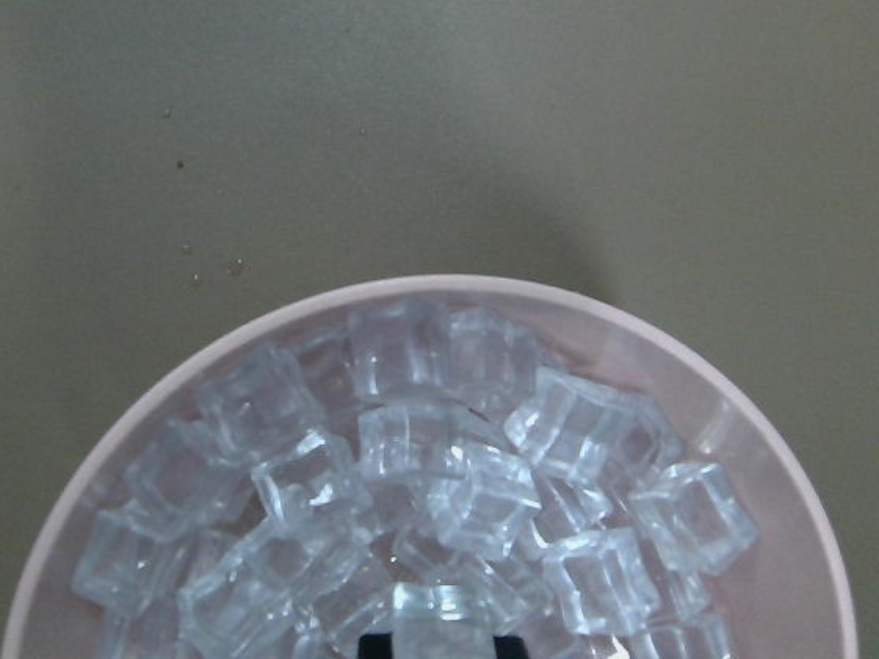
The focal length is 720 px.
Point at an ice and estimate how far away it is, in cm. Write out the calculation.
Position in the image: (693, 517)
Opposite edges: (665, 472), (728, 567)
Size in pixels = √((728 − 665)² + (567 − 472)²) = 114 px
Physical size ≈ 3.1 cm
Distance from the camera = focal length × physical size ÷ size in pixels = 720 × 3.1 ÷ 114 = 19.6 cm
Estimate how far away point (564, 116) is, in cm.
26.3
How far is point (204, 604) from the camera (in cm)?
19.9
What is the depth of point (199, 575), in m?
0.201
